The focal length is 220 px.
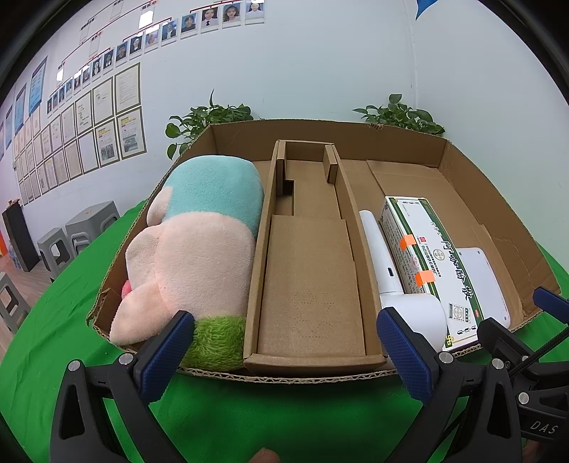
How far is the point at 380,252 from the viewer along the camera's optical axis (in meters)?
0.178

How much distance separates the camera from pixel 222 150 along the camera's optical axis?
13.74 inches

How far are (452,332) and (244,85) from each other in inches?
49.96

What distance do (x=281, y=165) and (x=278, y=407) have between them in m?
0.231

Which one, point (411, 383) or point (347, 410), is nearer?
point (411, 383)

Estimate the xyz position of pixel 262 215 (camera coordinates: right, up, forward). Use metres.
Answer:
(-0.016, 0.024, 0.170)

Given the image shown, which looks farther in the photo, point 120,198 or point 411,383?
point 120,198

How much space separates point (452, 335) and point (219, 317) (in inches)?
6.67

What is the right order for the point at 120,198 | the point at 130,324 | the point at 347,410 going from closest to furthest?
the point at 130,324 → the point at 347,410 → the point at 120,198

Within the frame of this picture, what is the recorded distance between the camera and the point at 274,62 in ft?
2.789

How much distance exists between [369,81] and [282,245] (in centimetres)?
124.1

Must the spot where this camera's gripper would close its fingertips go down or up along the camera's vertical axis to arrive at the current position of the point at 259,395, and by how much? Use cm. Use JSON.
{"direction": "down", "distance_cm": 7.5}

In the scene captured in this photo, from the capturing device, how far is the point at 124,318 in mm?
94

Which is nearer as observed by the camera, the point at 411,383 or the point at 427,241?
the point at 411,383

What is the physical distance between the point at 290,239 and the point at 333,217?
60mm

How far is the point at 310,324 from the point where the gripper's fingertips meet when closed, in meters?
0.023

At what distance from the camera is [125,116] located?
95.1 cm

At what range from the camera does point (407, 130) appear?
311mm

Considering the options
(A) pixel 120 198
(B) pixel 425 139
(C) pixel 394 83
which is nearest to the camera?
(B) pixel 425 139

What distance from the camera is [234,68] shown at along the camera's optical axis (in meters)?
0.862

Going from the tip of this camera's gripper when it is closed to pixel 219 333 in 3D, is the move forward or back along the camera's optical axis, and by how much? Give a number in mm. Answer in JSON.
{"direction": "back", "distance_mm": 23}

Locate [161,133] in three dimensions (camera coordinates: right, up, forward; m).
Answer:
(-0.738, 0.681, 1.048)

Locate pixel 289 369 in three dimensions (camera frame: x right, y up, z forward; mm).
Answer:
(3, -65, 102)

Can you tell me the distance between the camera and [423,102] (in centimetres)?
81.4

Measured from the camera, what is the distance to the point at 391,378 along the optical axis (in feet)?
0.436

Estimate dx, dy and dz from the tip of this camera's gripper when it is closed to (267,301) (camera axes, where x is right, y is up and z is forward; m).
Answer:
(-0.010, -0.002, 0.012)

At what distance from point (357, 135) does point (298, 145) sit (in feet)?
0.444
